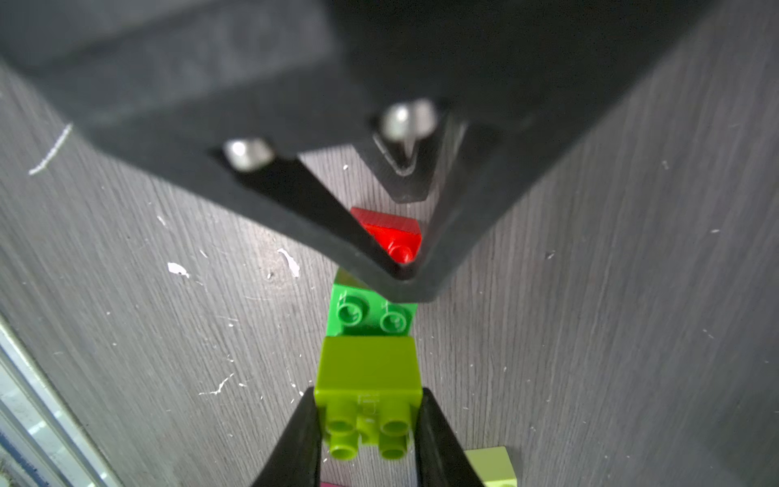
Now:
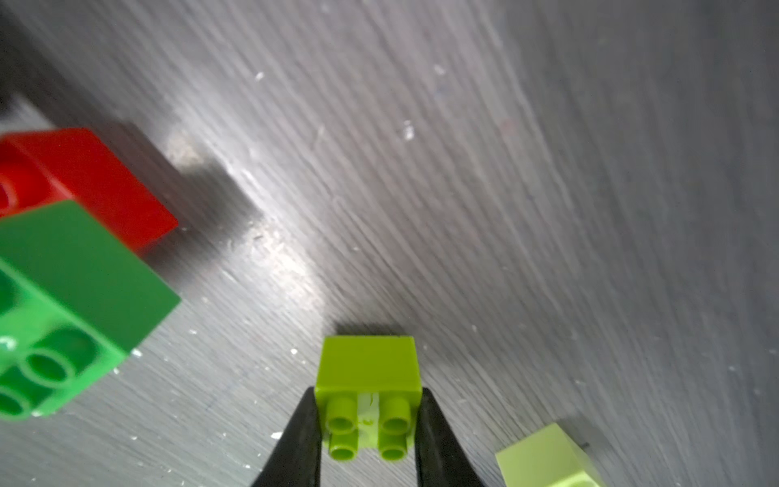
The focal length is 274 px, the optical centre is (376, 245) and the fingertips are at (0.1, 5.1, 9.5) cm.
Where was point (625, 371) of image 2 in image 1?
[558, 433]
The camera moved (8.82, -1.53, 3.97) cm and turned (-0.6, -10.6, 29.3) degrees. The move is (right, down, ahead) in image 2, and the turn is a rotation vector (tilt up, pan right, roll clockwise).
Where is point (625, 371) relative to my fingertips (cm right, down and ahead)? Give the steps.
Match in image 1: (558, 433)
Lens distortion: small
With the camera's turn undone = (558, 433) rotated by (0.6, 10.6, -29.3) degrees = (727, 317)
Disparity in x = 727 - 625 = 102 px
Pixels from centre = 727 - 376 = 351 px
Depth = (focal length × move right - pixels from centre × move ahead) / disparity = (274 × 8.82 - 351 × 3.97) / 102 = (2416.68 - 1393.47) / 102 = 1023.21 / 102 = 10.0 cm
Right of the camera ≈ 9.1 cm
Down from the camera ≈ 4.3 cm
Offset = (right, down, depth) - fingertips = (9.1, 4.3, 10.0) - (0.1, 5.1, 9.5) = (9.0, -0.8, 0.5) cm
Would the fingertips close on that exact spot? no
